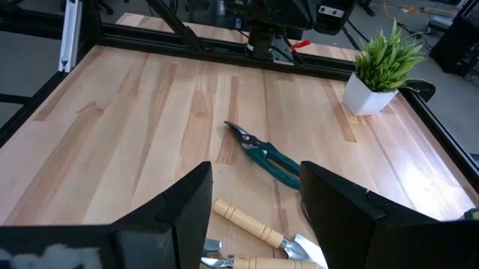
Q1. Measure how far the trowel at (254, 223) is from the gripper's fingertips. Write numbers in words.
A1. twenty centimetres

